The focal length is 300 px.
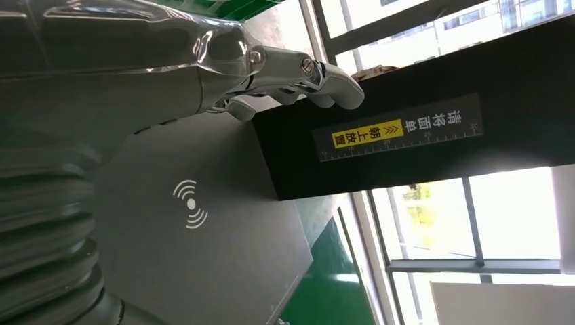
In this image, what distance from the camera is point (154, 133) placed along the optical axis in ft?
0.870
